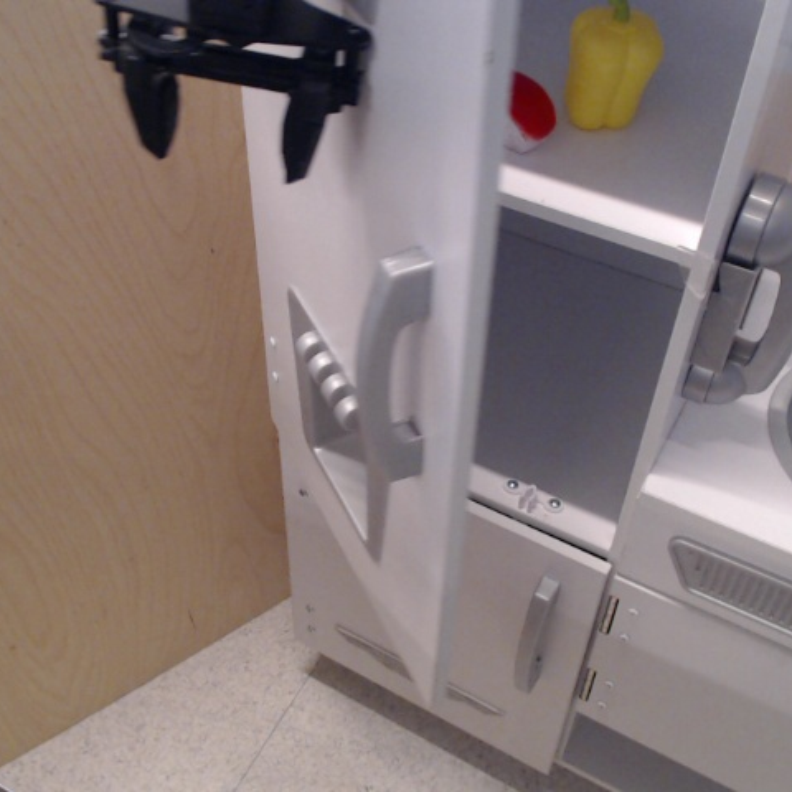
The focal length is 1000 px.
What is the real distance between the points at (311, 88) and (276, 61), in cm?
2.2
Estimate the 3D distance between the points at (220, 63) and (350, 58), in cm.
5.0
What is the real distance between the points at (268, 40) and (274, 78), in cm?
2.1
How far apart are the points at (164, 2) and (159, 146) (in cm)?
5.9
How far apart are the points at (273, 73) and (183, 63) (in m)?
0.035
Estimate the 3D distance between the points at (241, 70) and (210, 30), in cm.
2.4
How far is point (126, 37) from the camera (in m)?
0.379
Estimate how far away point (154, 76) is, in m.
0.381
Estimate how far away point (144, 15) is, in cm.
36.8
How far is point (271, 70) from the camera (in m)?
0.384
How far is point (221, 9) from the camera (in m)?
0.358
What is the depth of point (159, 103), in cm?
39.2
